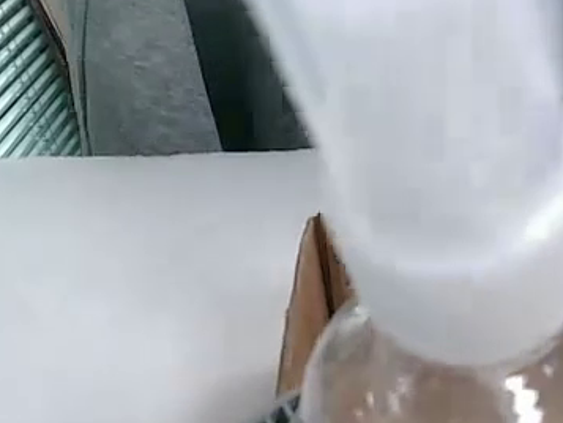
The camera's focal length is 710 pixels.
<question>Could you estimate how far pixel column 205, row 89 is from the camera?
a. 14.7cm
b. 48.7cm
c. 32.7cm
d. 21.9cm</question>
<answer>c.</answer>
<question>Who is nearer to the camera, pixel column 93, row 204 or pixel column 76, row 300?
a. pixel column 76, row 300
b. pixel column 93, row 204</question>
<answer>a.</answer>
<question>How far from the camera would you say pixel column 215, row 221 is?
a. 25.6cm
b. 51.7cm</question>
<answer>a.</answer>
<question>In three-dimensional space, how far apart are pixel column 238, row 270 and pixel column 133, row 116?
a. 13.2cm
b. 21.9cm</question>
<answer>a.</answer>
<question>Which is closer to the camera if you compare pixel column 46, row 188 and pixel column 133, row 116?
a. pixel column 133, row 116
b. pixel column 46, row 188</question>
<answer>b.</answer>
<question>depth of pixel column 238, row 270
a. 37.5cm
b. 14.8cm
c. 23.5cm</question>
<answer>c.</answer>
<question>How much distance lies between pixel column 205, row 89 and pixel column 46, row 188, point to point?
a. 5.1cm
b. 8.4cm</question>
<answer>b.</answer>
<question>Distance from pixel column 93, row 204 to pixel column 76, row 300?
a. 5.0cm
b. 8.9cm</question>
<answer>a.</answer>
